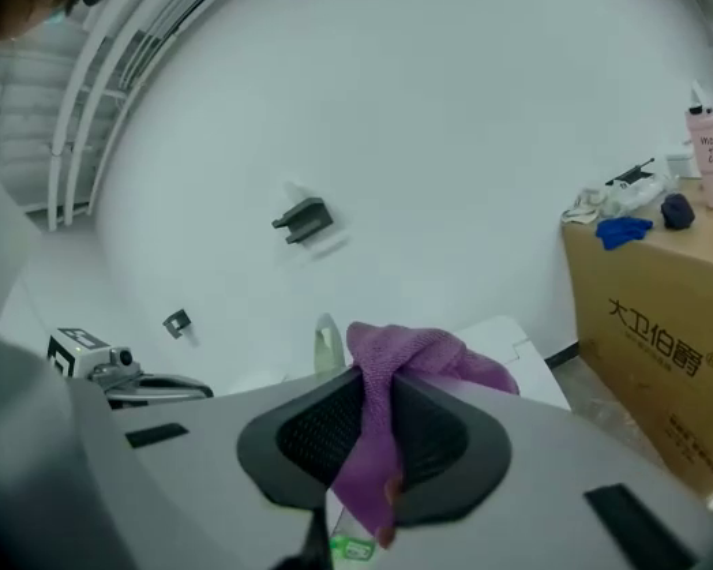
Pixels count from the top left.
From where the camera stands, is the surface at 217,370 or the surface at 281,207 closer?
It looks like the surface at 281,207 is nearer.

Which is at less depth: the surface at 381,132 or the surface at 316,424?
Looks like the surface at 316,424.

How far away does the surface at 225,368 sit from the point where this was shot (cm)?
107.9 centimetres, roughly.

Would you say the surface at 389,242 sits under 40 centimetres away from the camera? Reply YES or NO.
NO

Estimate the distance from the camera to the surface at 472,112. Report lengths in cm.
43.4 centimetres, roughly.

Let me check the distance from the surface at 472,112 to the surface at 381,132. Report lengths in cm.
28.8 centimetres

